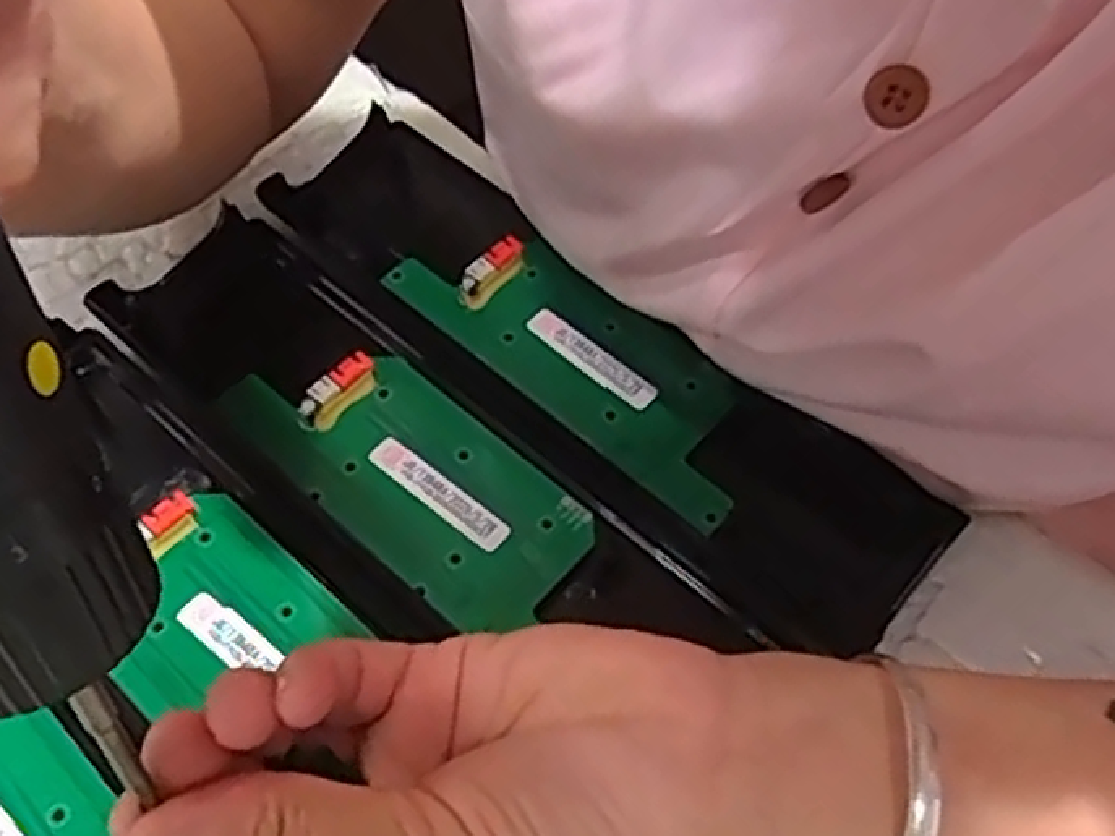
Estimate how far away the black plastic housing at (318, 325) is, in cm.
30.9
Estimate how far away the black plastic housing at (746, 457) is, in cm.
33.9
